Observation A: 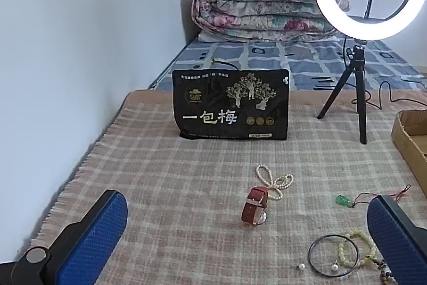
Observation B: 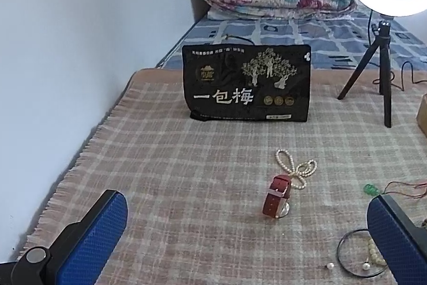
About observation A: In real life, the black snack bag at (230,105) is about 23.7 cm long.
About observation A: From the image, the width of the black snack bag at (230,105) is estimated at 14.4 cm.
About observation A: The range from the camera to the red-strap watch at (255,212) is 38.2 cm.
